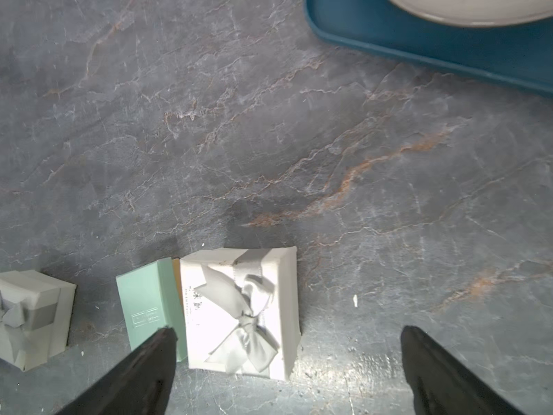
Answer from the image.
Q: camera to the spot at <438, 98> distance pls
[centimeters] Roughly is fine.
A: 16 cm.
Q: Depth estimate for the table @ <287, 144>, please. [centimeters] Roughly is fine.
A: 20 cm.
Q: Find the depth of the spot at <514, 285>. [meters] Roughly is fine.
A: 0.15 m.
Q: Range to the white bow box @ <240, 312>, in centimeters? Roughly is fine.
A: 15 cm.
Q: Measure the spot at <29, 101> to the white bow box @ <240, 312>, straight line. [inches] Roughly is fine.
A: 15 in.
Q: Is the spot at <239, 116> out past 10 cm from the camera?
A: Yes.
